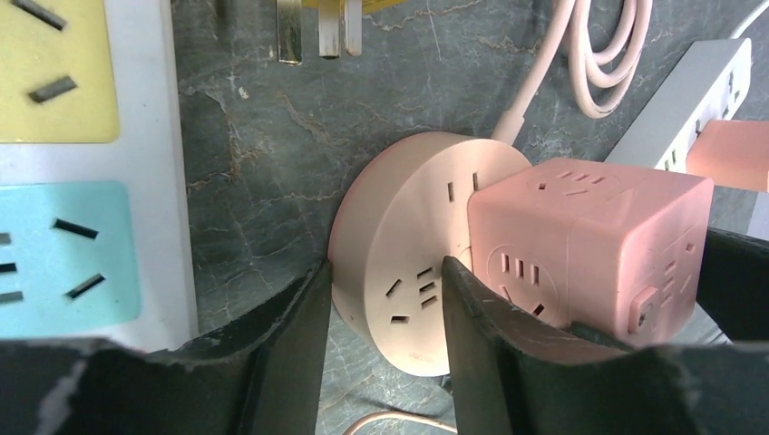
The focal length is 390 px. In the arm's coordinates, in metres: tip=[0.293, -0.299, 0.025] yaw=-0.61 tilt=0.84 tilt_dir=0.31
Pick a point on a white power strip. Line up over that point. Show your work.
White power strip: at (700, 94)
Spot straight below the gripper: (385, 267)
Error right in the image ≈ 0.236 m
Error up in the image ≈ 0.070 m
Image right, in the arm's axes = (cos(yaw), sin(yaw)) = (cos(-0.61), sin(-0.61)) = (0.820, -0.573)
Image up, in the arm's axes = (-sin(yaw), cos(yaw)) = (0.573, 0.820)
Move = error right * image right + error up * image up = 0.236 * (0.820, -0.573) + 0.070 * (0.573, 0.820) = (0.234, -0.078) m
New position = tip + move = (0.293, -0.299) + (0.234, -0.078) = (0.527, -0.377) m
Length of the move = sqrt(0.234^2 + (-0.078)^2) = 0.247 m
Lined up to begin with (within 0.02 m)? 0.247 >= 0.02, so no
